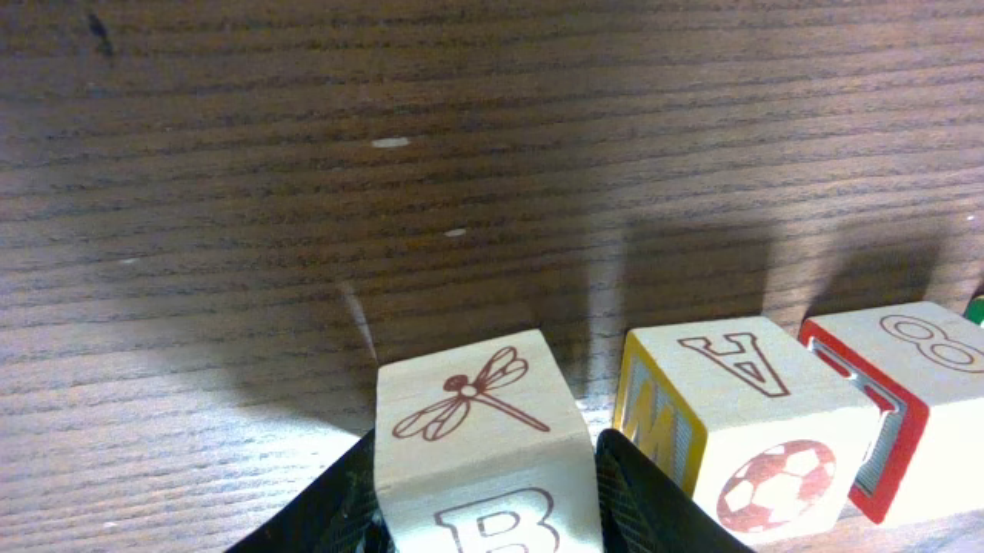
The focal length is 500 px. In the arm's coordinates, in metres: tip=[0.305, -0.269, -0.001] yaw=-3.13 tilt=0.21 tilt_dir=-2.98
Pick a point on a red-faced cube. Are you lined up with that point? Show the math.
Red-faced cube: at (903, 351)
Spot straight below the gripper: (491, 454)
Gap right in the picture ~ 0.077 m
Gap up in the picture ~ 0.020 m
Picture right, in the arm's axes = (cos(yaw), sin(yaw)) = (cos(-3.13), sin(-3.13)) = (-1.000, -0.012)
Picture up, in the arm's axes = (-sin(yaw), cos(yaw)) = (0.012, -1.000)
Move = gap right * picture right + gap up * picture up = 0.077 * (-1.000, -0.012) + 0.020 * (0.012, -1.000) = (-0.077, -0.021) m
Target = tip + move = (0.305, -0.269) + (-0.077, -0.021) = (0.228, -0.290) m
Distance to move = sqrt((-0.077)**2 + (-0.021)**2) = 0.080 m
Lined up (within 0.02 m)? 0.080 >= 0.02, so no
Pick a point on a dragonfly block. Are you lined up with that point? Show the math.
Dragonfly block: at (486, 484)
Spot straight below the gripper: (491, 454)
Gap right in the picture ~ -0.005 m
Gap up in the picture ~ 0.015 m (measured parallel to the ground, though from here the point appears below the landing spot)
Picture right, in the arm's axes = (cos(yaw), sin(yaw)) = (cos(-3.13), sin(-3.13)) = (-1.000, -0.012)
Picture up, in the arm's axes = (-sin(yaw), cos(yaw)) = (0.012, -1.000)
Move = gap right * picture right + gap up * picture up = -0.005 * (-1.000, -0.012) + 0.015 * (0.012, -1.000) = (0.005, -0.015) m
Target = tip + move = (0.305, -0.269) + (0.005, -0.015) = (0.310, -0.284) m
Distance to move = sqrt(0.005**2 + (-0.015)**2) = 0.016 m
Lined up (within 0.02 m)? 0.016 < 0.02, so yes
